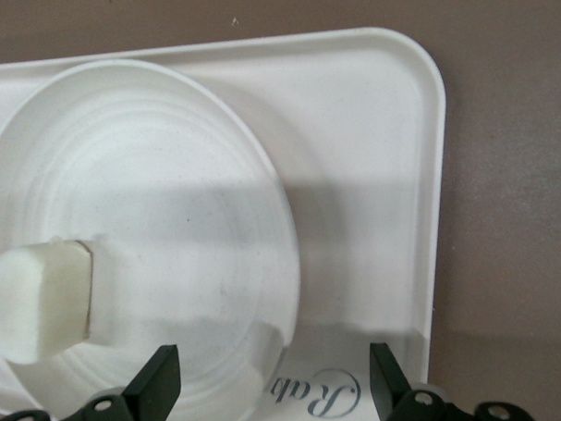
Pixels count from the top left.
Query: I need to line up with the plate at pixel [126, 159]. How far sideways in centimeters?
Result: Left: 8.7 cm
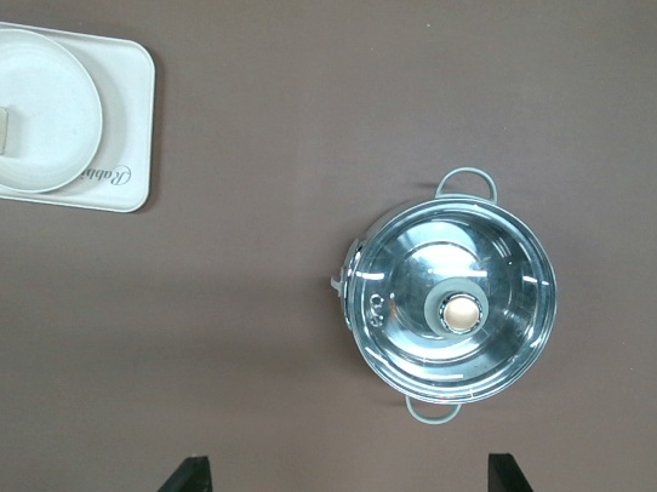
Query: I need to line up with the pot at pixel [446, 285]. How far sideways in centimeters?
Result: Right: 8.5 cm
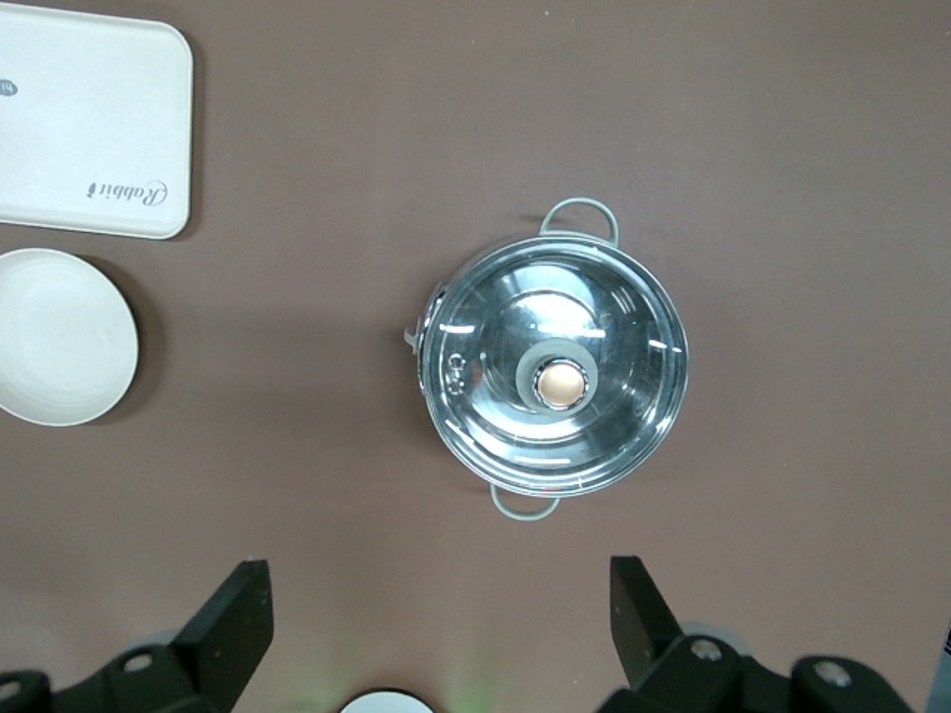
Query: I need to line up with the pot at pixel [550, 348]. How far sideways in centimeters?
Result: Right: 7.4 cm
